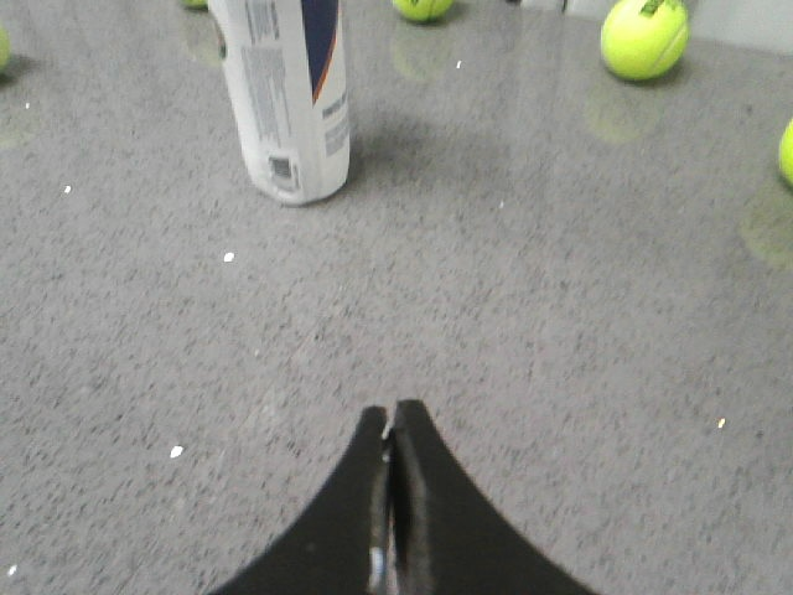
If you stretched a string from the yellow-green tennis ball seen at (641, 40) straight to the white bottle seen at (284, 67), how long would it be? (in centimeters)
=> 30.9 centimetres
